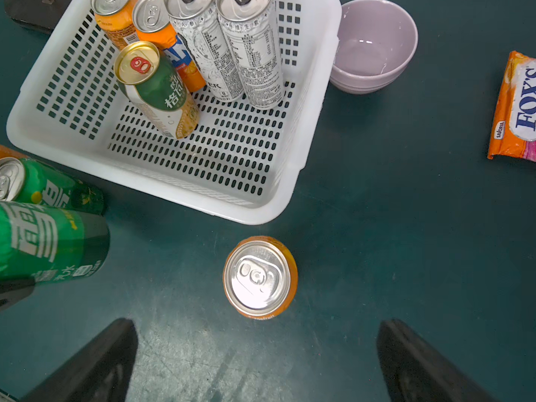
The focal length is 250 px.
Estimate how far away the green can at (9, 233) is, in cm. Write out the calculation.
Actual size ≈ 5.4 cm
Edges: (8, 202), (12, 279)
Size in pixels = sqrt((12 - 8)^2 + (279 - 202)^2) = 77 px
Distance from the camera = focal length * actual size / size in pixels = 250 * 5.4 / 77 = 17.5 cm
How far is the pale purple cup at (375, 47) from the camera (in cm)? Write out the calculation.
Actual size ≈ 11.8 cm
Edges: (368, 92), (384, 0)
Size in pixels = sqrt((384 - 368)^2 + (92 - 0)^2) = 93 px
Distance from the camera = focal length * actual size / size in pixels = 250 * 11.8 / 93 = 31.7 cm
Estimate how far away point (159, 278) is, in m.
0.34
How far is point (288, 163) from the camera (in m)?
0.24
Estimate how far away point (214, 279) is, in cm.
32.7
